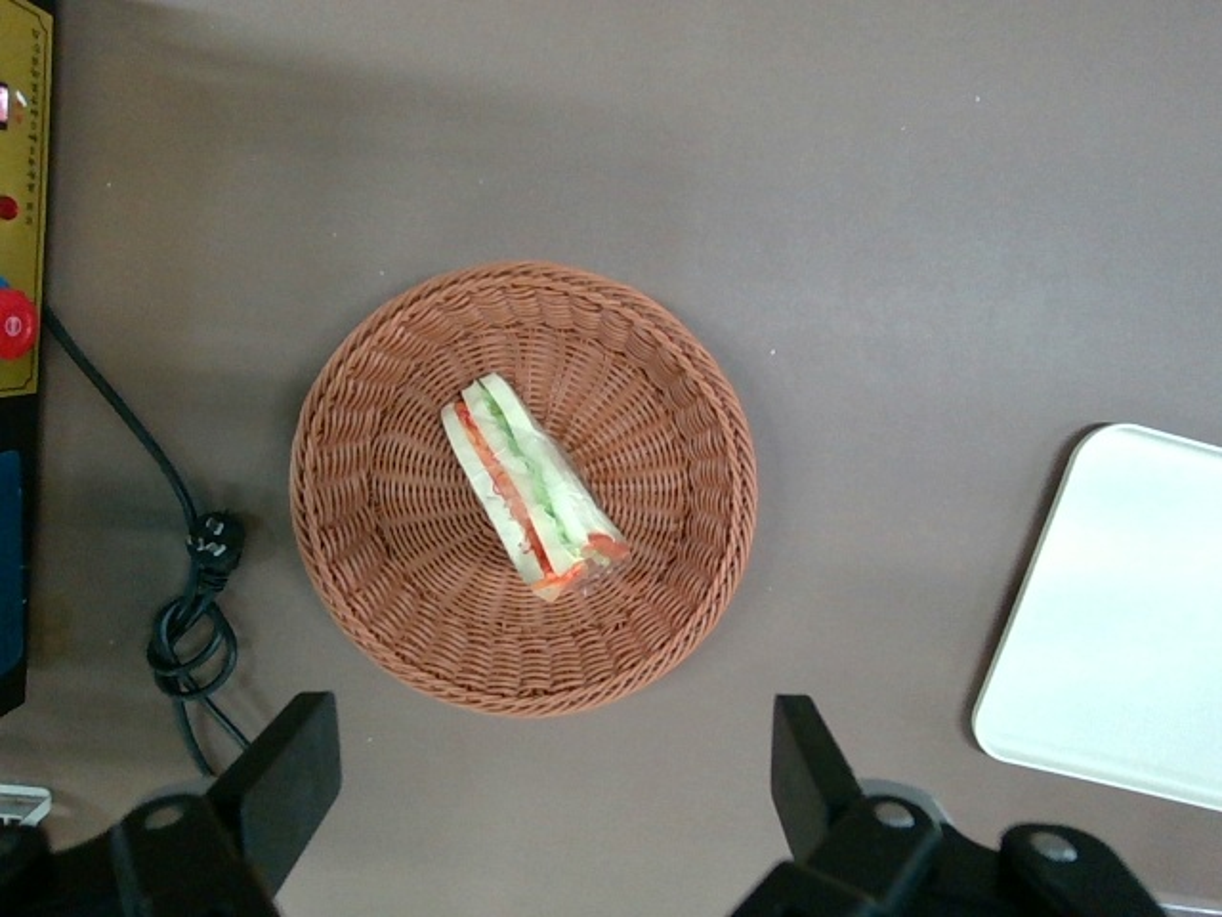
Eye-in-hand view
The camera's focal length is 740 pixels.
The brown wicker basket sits 51.2 cm from the camera.
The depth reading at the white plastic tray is 55.3 cm.
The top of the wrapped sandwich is 12.5 cm above the tabletop.
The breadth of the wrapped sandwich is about 5.6 cm.
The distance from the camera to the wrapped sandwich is 40.9 cm.
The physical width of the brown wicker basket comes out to 29.0 cm.
